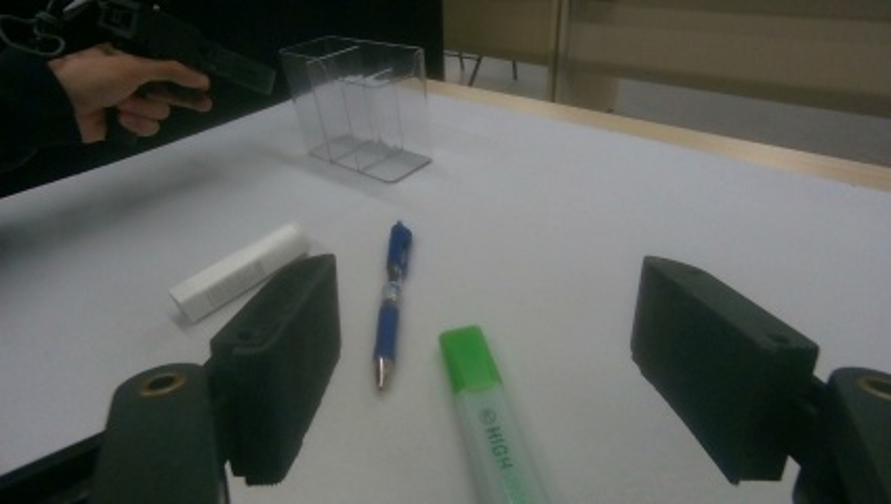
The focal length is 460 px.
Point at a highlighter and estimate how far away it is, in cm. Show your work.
Pixel: (488, 414)
Opposite edges: (460, 432), (511, 411)
Apparent size = √((511 - 460)² + (432 - 411)²) = 55 px
True size ≈ 2.4 cm
Distance = focal length · true size / apparent size = 460 · 2.4 / 55 = 20.1 cm
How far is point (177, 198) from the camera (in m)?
0.407
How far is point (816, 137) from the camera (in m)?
1.896
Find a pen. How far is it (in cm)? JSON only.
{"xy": [389, 301], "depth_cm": 26.9}
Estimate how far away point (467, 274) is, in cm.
30.0
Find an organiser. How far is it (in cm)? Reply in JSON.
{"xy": [358, 103], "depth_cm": 38.6}
